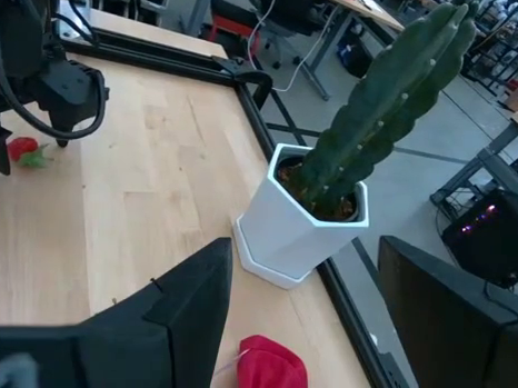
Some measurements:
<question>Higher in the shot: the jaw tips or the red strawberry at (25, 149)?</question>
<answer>the red strawberry at (25, 149)</answer>
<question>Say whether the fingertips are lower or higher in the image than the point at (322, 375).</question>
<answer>higher</answer>
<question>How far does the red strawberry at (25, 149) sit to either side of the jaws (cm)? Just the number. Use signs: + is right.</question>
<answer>-29.0</answer>
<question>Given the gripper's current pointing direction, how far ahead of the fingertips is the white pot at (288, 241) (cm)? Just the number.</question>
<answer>26.3</answer>
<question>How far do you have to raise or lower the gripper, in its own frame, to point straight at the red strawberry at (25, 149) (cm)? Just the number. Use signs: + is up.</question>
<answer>-4.4</answer>
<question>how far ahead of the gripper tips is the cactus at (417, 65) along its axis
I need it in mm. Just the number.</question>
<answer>233</answer>
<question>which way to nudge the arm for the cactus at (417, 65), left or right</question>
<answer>right</answer>
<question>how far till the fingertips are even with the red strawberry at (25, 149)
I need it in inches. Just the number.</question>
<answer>11.8</answer>
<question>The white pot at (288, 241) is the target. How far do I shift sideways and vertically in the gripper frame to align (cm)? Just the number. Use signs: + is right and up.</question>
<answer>[1.0, -14.1]</answer>
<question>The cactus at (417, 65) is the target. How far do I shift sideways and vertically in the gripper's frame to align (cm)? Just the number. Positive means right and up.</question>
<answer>[11.7, 4.8]</answer>
